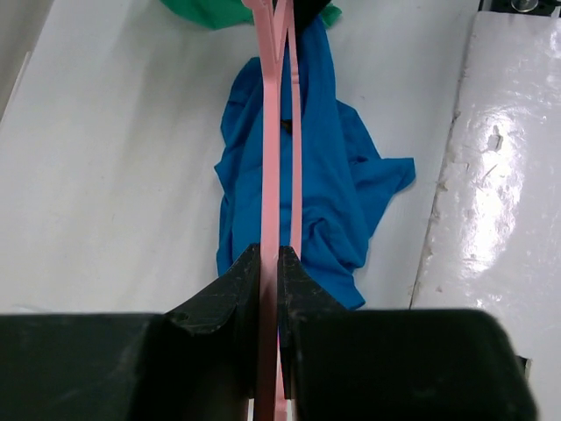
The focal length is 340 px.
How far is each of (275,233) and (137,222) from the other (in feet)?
1.37

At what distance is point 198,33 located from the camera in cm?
53.2

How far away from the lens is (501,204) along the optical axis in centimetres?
39.6

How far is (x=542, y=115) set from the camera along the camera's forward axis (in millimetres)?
404

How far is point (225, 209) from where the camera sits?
0.45 metres

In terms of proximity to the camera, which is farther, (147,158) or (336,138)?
(147,158)

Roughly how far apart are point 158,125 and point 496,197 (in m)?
0.47

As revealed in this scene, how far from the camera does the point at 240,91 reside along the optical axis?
1.564 feet

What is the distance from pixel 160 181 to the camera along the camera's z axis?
19.63 inches

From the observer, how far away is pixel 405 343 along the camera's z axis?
32 mm

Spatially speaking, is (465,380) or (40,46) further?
(40,46)

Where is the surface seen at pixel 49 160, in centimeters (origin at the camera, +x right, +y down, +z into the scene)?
(-37.8, -8.9, 54.9)

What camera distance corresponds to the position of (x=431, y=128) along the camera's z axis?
1.413ft

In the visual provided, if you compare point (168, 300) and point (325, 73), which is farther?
point (168, 300)

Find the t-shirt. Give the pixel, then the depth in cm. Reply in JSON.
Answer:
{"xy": [333, 194], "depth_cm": 38.9}

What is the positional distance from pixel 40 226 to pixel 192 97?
1.018 ft

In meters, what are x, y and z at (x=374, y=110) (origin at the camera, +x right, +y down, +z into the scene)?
(0.121, -0.137, 0.451)

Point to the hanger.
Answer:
[273, 158]

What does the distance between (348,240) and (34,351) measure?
0.38 metres
